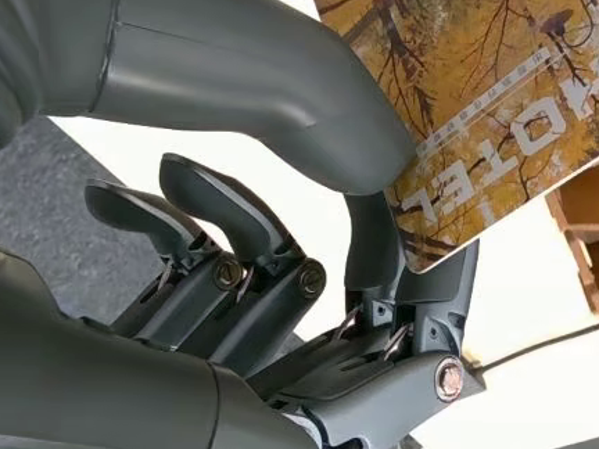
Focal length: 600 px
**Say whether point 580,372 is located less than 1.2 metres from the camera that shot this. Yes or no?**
Yes.

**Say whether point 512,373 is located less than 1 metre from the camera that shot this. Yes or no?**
Yes.

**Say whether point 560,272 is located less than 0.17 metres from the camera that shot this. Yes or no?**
No.

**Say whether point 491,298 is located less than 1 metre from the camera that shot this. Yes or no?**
Yes.

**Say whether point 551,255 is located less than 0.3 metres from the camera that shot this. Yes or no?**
No.

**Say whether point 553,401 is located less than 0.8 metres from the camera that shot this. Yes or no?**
Yes.

